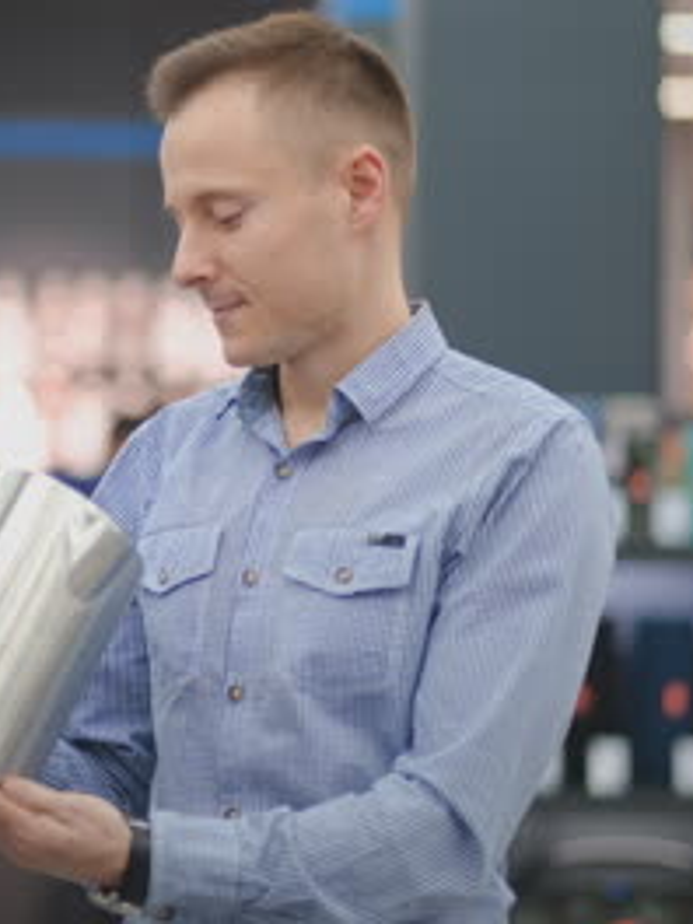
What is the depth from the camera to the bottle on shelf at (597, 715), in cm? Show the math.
Edges: (616, 626), (568, 793)
Actual span parallel to the image plane ≈ 38.8 cm
Span in the image = √((616 - 568)² + (793 - 626)²) = 174 px
Focal length ≈ 2590 px
Depth = focal length × actual span / span in the image = 2590 × 38.8 / 174 = 577.5 cm
